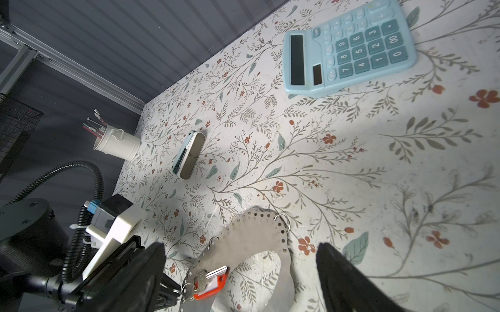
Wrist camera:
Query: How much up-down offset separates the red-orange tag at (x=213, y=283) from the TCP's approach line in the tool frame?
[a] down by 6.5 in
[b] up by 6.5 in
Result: a
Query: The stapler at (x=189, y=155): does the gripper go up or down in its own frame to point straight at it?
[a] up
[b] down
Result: b
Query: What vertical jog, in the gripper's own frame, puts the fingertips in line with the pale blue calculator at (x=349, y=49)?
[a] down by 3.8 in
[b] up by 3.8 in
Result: b
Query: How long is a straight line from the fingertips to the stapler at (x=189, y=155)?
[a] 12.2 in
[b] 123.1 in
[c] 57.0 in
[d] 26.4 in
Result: a
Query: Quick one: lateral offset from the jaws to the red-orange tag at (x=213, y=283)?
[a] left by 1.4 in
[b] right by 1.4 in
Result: a
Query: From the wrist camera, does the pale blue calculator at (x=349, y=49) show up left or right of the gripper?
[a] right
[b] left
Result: a
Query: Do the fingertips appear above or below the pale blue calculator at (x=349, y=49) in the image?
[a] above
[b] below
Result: b
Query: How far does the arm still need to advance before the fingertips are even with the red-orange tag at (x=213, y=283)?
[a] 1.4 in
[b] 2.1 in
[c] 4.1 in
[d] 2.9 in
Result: d
